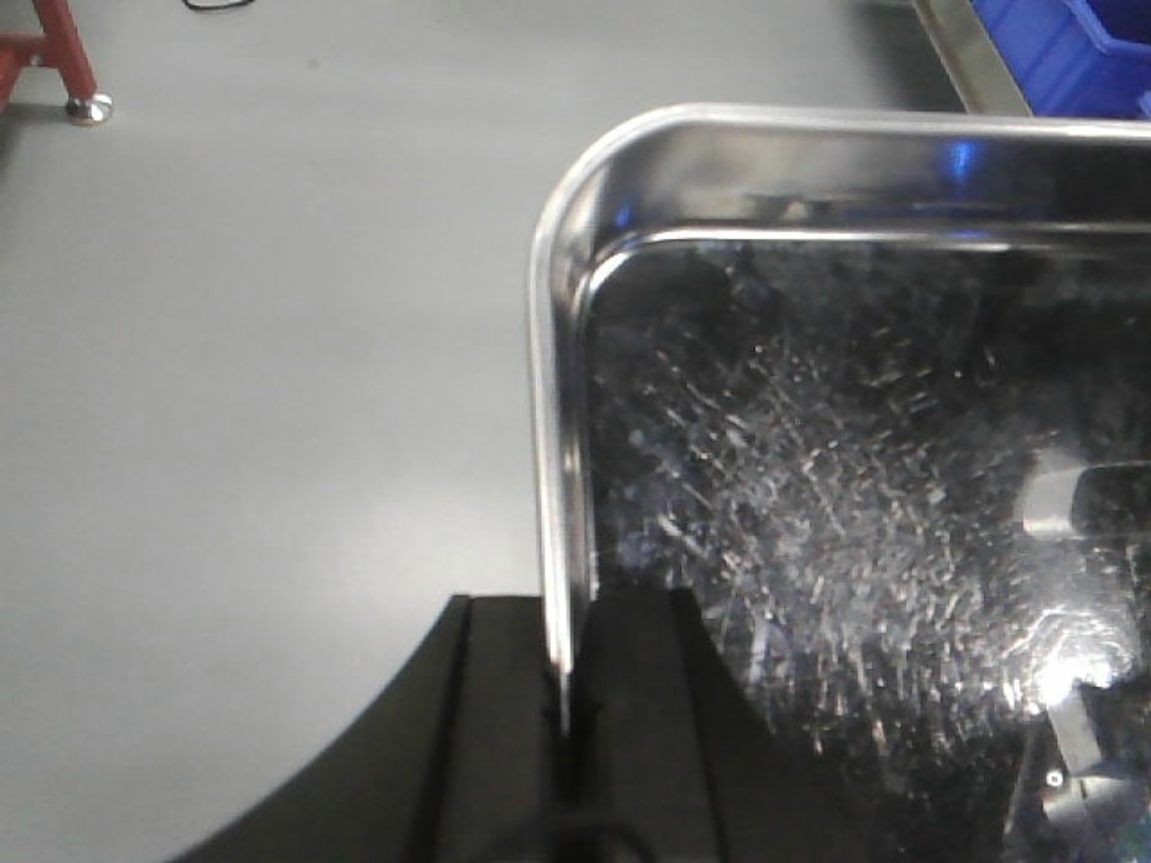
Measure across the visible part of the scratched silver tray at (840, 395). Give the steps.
Actual size: about 13.6 cm
Edge pixels: (840, 115), (840, 797)
Size in pixels = 797 - 115 = 682 px
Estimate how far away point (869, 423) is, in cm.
15.6
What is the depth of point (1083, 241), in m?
0.217
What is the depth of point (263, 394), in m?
1.346
